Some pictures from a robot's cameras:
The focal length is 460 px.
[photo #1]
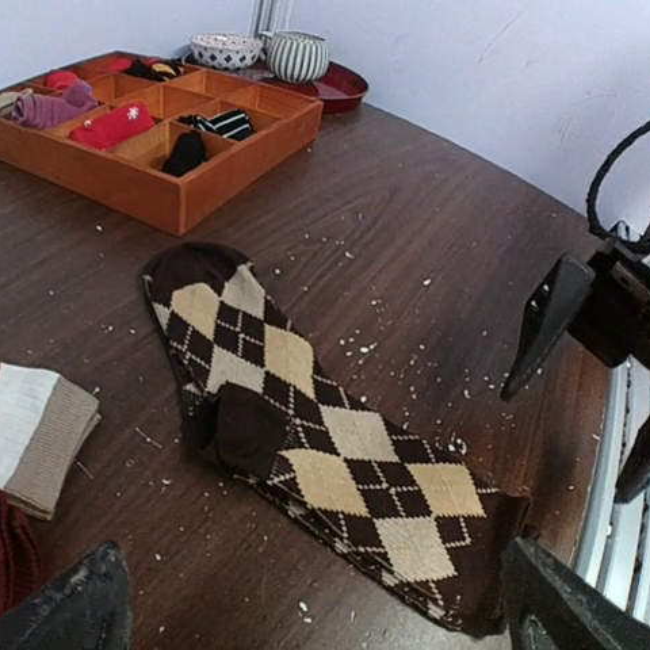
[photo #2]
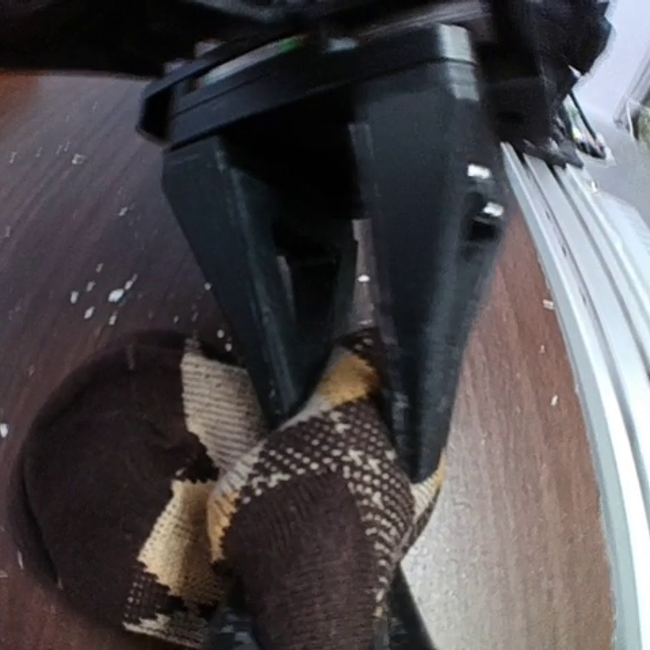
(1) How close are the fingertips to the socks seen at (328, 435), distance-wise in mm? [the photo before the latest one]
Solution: Roughly 148 millimetres.
